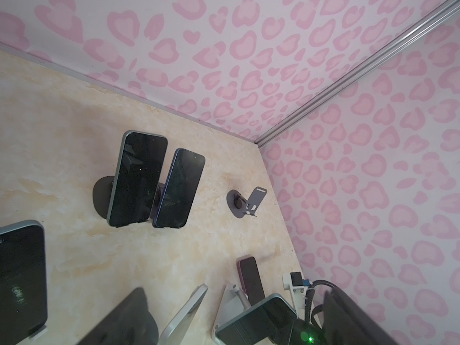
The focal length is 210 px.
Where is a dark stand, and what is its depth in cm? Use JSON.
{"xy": [242, 206], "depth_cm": 64.5}
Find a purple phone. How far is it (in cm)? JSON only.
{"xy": [250, 279], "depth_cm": 54.0}
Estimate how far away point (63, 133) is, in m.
0.362
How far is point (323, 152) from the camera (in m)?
0.814
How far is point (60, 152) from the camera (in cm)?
34.6
